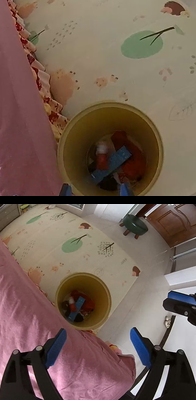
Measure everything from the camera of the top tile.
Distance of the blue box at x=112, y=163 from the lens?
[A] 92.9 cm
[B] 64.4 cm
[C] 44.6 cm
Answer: B
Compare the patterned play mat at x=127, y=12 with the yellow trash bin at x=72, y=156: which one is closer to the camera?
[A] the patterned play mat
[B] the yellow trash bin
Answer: B
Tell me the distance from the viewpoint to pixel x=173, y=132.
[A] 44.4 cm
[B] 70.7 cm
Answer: B
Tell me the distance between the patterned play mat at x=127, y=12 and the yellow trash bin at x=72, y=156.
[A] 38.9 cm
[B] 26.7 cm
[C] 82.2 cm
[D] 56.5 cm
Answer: C
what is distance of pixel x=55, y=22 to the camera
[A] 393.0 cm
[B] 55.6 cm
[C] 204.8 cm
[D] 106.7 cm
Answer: D
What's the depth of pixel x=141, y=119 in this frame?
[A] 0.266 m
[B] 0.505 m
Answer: B
